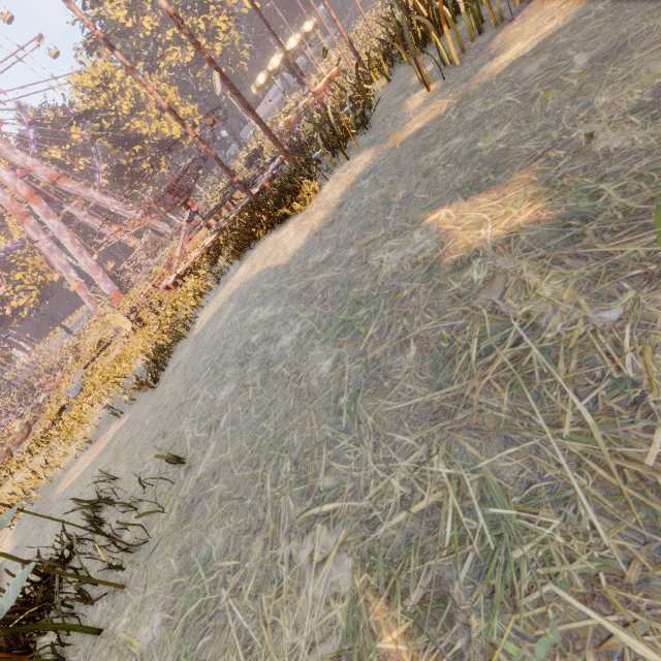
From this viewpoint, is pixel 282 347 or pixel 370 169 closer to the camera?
pixel 282 347

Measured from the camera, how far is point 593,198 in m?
1.86

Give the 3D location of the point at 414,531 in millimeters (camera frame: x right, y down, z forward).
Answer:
(351, 837, 1377)

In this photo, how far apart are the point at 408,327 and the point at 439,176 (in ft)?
6.99

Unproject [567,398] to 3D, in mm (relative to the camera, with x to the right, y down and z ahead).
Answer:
(939, 268, 1310)

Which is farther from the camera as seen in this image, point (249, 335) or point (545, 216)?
point (249, 335)

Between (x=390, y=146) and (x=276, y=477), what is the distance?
538 centimetres

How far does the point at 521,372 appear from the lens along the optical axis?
4.92ft

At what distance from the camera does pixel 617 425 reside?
1.16m

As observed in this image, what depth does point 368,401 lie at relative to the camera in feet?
6.64

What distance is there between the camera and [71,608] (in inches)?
111

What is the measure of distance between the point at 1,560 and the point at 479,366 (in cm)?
888

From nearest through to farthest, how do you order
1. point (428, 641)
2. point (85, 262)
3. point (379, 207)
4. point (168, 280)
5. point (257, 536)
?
point (428, 641) → point (257, 536) → point (379, 207) → point (168, 280) → point (85, 262)

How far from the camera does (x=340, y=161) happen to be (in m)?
6.92

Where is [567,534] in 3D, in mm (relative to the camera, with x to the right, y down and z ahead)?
(763, 657, 1064)

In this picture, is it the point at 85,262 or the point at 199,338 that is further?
the point at 85,262

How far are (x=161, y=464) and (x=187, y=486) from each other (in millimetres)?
905

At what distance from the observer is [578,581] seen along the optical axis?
0.98 meters

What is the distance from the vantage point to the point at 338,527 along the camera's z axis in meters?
1.62

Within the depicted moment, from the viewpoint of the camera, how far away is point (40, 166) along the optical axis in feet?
139

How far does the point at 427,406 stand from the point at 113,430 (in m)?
8.25

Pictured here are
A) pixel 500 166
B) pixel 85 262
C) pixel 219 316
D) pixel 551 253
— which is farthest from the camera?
pixel 85 262

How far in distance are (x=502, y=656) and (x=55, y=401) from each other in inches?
1189
